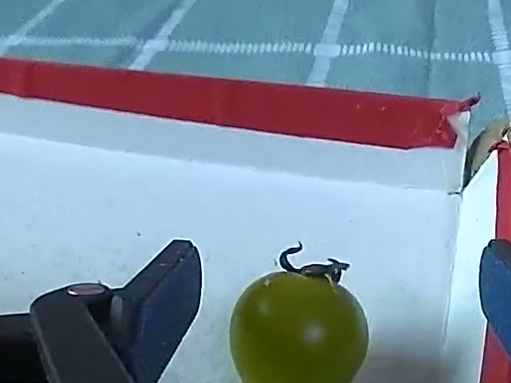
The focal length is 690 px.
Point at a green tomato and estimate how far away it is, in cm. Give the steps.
Location: (300, 334)
Endpoints: (231, 354), (361, 307)
Size in the image = sqrt((361 - 231)**2 + (354 - 307)**2) = 138 px
Real size ~ 2.9 cm
Distance = focal length * real size / size in the image = 690 * 2.9 / 138 = 14.5 cm
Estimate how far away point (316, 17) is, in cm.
38.2
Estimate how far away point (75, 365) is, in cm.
7.1
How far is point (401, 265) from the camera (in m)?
0.212
